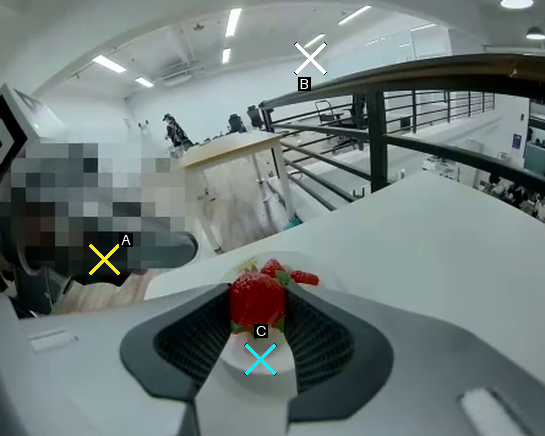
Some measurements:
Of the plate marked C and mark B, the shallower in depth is the plate marked C.
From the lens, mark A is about 4 inches away.
